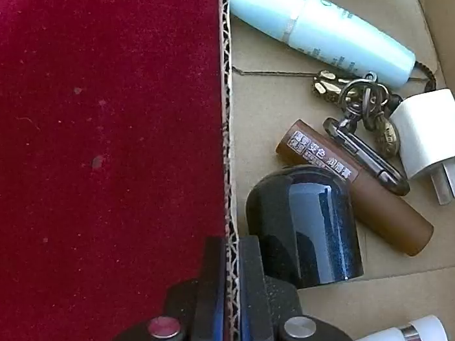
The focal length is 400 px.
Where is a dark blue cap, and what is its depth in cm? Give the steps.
Location: (306, 230)
Edges: (291, 167), (313, 286)
Apparent size = sqrt((313 - 291)**2 + (286 - 167)**2) = 121 px
Actual size ~ 4.1 cm
Distance from the camera = focal length * actual size / apparent size = 400 * 4.1 / 121 = 13.6 cm
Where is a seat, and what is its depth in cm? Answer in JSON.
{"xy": [8, 87], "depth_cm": 18.3}
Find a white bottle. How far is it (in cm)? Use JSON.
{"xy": [410, 336], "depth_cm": 12.8}
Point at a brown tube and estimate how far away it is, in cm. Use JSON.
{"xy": [364, 197], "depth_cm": 15.1}
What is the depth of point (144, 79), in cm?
18.5
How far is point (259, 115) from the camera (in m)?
0.177
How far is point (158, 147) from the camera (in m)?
0.173
